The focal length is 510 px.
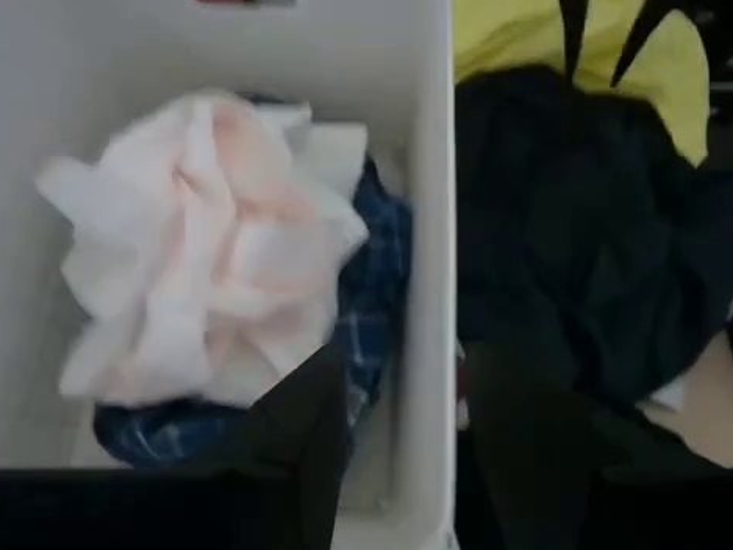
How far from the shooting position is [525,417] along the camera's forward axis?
75mm

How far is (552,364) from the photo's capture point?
34.7cm

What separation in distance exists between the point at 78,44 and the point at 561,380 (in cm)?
46.2

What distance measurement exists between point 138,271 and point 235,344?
0.227 ft

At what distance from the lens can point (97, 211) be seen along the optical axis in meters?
0.28

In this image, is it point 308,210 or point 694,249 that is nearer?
point 308,210

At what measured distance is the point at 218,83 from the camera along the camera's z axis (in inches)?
17.79

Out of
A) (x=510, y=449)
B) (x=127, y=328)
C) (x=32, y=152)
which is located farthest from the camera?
(x=32, y=152)

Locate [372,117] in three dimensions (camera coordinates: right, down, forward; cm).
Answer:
(0.6, -14.6, 47.2)

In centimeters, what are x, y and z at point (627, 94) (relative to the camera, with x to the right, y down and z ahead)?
(25.4, -17.6, 49.3)

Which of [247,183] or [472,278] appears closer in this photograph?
[247,183]

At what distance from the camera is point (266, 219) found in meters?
0.31

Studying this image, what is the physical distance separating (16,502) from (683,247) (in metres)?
0.46

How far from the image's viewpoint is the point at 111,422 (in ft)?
1.02

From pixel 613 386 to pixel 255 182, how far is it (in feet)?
0.95

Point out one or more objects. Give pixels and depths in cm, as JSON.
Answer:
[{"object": "cloth itself", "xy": [305, 449], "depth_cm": 6.3}]

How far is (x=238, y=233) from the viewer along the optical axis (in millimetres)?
299

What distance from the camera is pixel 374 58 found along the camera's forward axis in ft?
1.36
